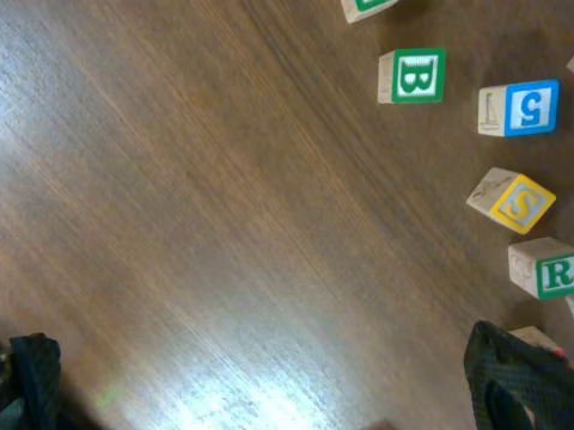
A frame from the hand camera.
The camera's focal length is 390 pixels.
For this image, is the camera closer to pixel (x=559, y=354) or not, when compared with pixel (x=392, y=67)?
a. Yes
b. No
b

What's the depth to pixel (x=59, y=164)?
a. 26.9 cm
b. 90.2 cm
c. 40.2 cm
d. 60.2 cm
a

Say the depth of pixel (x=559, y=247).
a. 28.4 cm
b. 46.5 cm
a

